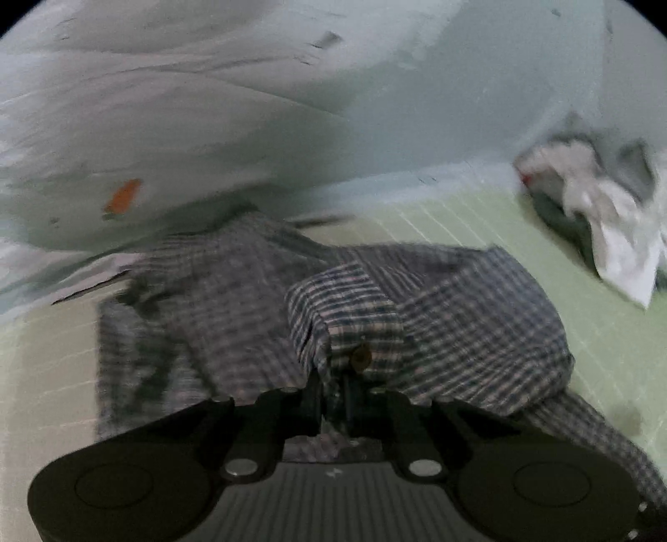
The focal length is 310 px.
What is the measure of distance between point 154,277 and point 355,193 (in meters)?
0.293

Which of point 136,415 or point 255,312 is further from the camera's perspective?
point 255,312

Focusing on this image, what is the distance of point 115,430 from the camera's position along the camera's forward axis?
17.8 cm

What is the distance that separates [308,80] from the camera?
0.913 feet

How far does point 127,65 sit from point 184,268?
242 millimetres

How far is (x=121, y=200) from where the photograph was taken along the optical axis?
302 millimetres

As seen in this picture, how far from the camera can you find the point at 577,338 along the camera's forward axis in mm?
244

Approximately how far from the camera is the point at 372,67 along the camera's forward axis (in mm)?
284

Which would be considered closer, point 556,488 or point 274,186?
point 556,488

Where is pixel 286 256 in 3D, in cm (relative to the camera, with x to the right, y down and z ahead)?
(-4.2, -3.5, 28.7)

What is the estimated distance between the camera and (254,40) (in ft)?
0.762

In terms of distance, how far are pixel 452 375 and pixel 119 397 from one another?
0.264m

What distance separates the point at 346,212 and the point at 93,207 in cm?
34.5

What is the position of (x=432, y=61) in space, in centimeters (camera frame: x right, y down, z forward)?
(12.9, -29.5, 29.5)

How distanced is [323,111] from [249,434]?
34.5 cm

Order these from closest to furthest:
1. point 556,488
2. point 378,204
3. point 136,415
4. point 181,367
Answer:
1. point 556,488
2. point 136,415
3. point 181,367
4. point 378,204

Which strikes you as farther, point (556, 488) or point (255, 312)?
point (255, 312)

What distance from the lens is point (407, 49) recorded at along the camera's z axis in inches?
10.88

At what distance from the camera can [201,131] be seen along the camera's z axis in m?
0.283

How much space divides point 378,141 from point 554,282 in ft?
0.954

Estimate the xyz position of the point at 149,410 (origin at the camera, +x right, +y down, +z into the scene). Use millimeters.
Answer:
(-139, 89, 195)

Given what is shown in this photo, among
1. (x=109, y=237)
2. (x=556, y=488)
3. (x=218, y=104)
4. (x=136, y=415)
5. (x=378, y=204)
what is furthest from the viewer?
(x=378, y=204)

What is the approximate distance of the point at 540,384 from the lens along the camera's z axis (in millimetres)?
180
